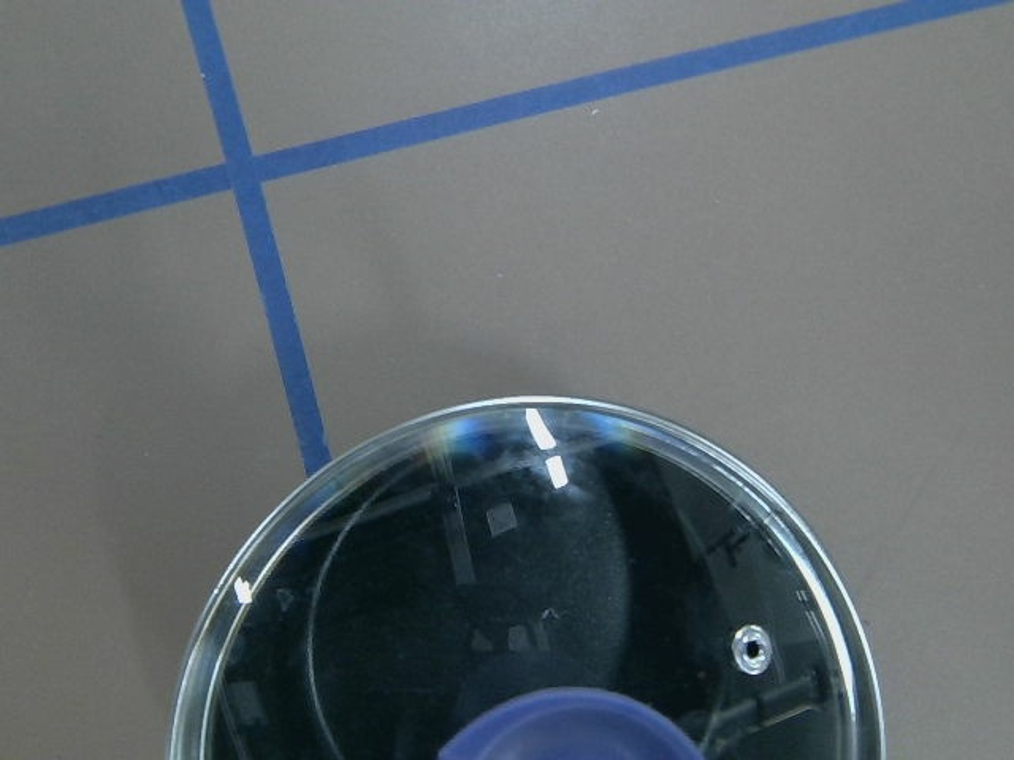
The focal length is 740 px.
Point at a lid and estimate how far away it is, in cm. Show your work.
Pixel: (504, 550)
Endpoints: (224, 578), (837, 578)
Span in pixels = 837 - 224 = 613 px
Physical span ≈ 18.0 cm
Distance from the camera = focal length × physical span / span in pixels = 740 × 18.0 / 613 = 21.7 cm
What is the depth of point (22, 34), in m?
0.266
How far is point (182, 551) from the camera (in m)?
0.260
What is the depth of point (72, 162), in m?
0.265
